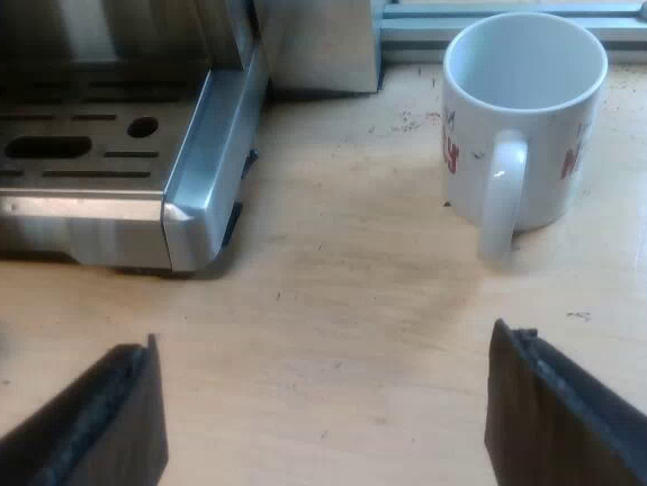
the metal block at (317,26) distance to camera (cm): 46.0
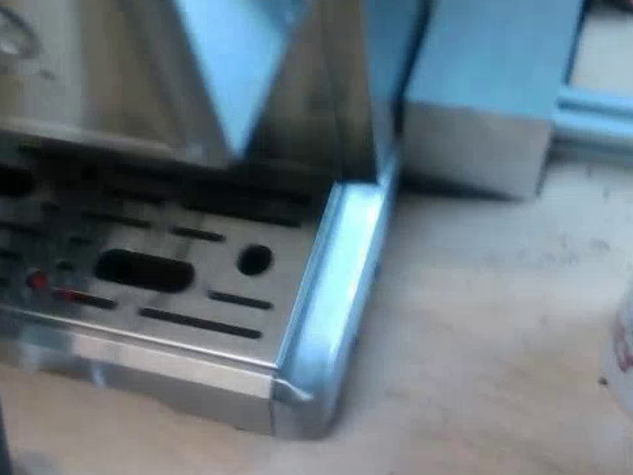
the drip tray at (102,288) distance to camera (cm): 41.7
